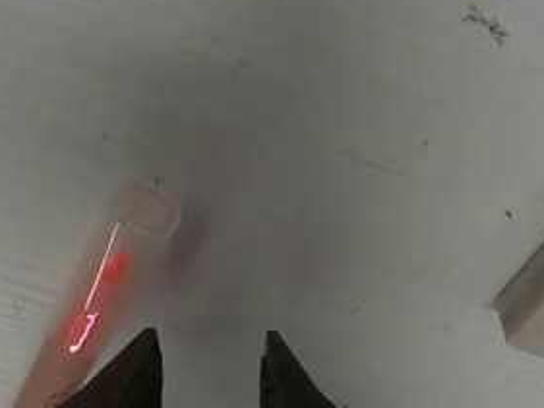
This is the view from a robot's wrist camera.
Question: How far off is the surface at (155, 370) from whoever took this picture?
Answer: 6 in.

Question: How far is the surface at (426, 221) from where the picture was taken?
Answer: 5 in.

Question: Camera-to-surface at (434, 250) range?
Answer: 6 in.

